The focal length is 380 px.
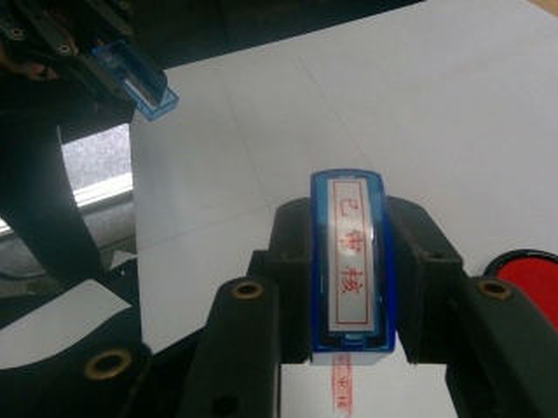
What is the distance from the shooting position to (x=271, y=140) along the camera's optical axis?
35.6cm

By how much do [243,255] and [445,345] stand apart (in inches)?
8.57

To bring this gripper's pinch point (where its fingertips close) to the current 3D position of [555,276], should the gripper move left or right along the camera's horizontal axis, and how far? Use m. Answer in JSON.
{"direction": "right", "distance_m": 0.150}

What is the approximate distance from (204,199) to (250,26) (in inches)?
37.24

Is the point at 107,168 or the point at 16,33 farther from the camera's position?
the point at 107,168

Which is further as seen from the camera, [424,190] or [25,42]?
[424,190]

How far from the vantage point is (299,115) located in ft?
1.216

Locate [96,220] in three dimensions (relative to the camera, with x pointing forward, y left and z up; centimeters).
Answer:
(126.6, 58.1, -3.6)

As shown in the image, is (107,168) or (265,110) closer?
(265,110)

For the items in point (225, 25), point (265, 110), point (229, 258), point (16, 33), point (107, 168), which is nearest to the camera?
point (16, 33)

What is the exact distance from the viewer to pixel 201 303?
0.863 ft

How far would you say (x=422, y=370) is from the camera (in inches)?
8.24

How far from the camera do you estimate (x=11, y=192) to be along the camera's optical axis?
397mm

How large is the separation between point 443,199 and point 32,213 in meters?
0.409

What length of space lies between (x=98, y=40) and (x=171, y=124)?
0.435 feet

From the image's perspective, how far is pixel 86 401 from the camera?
0.054 m

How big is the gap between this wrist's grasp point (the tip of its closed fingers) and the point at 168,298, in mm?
193

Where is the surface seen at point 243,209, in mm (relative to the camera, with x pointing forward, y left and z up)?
(308, 28, -1)

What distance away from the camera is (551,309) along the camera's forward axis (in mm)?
205

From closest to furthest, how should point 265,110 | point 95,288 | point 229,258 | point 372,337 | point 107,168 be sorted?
point 372,337 → point 229,258 → point 95,288 → point 265,110 → point 107,168

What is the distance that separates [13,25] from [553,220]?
361mm

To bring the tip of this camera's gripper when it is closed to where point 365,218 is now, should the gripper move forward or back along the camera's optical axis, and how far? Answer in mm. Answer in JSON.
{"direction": "back", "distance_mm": 27}

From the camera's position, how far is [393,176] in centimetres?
30.3

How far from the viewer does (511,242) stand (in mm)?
248

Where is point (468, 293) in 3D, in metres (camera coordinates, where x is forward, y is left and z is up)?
(0.065, -0.034, -0.015)

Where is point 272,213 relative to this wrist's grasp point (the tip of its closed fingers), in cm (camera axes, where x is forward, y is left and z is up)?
(19.0, 2.3, 0.5)

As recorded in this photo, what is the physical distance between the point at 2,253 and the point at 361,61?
132.3 centimetres
